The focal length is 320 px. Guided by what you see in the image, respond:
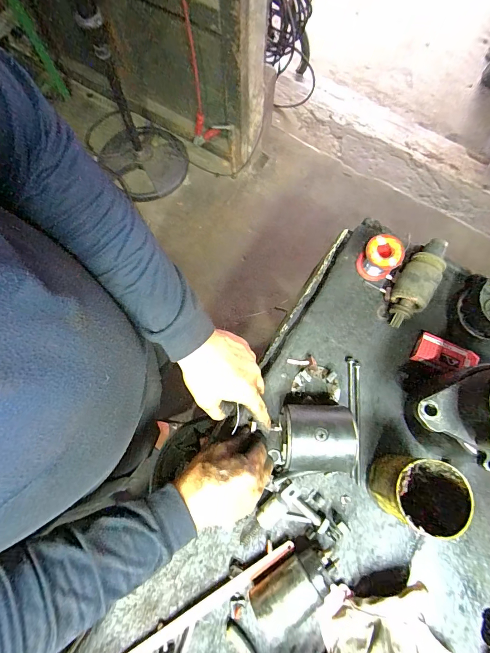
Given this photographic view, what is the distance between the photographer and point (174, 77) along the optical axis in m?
1.103

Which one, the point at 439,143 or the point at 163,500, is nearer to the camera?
the point at 163,500

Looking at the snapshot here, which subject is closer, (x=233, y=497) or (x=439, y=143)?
(x=233, y=497)

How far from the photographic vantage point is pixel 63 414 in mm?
225

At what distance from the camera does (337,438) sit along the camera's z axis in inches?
15.19

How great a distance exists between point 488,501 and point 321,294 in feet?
1.157

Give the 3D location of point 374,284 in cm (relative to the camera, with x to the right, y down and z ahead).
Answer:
(20.5, -6.7, 50.4)

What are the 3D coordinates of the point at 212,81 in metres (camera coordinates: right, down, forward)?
(-0.107, -0.805, 1.046)

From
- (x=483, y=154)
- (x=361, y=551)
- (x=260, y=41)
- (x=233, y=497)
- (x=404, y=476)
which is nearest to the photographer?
(x=404, y=476)

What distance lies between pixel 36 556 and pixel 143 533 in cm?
9.0

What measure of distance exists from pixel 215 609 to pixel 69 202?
0.482 meters

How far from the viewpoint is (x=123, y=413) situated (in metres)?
0.293

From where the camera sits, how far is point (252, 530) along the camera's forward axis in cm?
41.3

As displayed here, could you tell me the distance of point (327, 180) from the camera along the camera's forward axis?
138.3 cm

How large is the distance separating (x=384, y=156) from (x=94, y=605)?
195.2cm

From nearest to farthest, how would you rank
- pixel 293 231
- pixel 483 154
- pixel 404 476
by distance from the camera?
pixel 404 476
pixel 293 231
pixel 483 154

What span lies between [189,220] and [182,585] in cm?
122.3

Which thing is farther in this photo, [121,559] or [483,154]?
[483,154]

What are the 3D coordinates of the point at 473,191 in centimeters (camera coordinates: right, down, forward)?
(116.5, -69.0, 162.4)

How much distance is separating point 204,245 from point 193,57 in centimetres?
60.3

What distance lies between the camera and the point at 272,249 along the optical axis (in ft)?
4.411

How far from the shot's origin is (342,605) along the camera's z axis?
373 millimetres

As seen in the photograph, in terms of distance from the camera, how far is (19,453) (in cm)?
20.6
